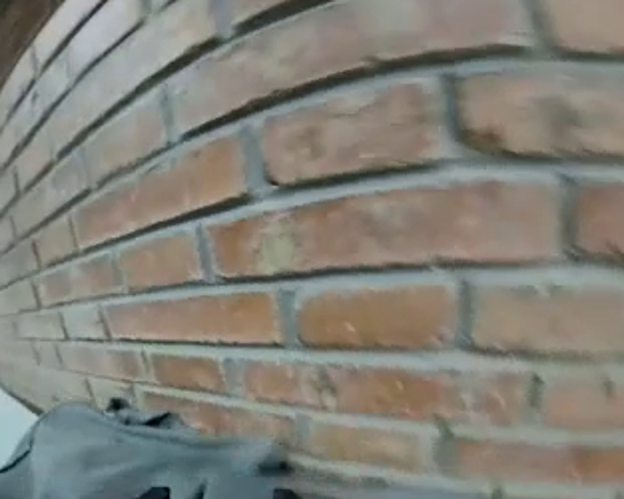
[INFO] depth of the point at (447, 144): 18 cm
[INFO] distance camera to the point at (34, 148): 29 cm
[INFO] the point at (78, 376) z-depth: 36 cm
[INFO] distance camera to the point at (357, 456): 23 cm
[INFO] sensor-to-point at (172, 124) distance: 23 cm
